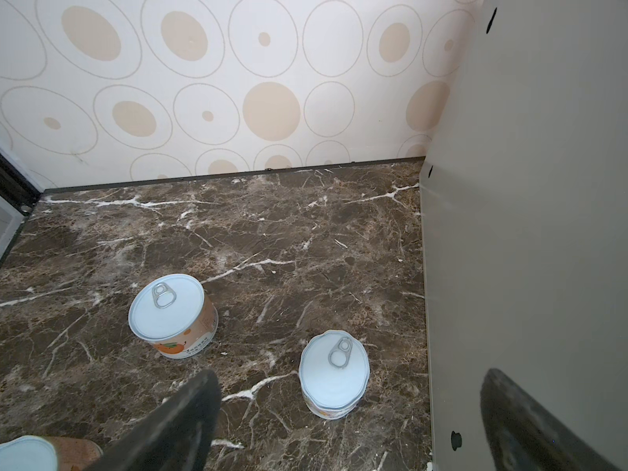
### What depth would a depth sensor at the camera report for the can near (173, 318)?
around 29.1 cm

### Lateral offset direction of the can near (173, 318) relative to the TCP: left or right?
left

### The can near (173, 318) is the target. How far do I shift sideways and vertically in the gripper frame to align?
left by 19.1 cm, down by 11.9 cm

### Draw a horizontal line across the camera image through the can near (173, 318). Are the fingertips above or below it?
below

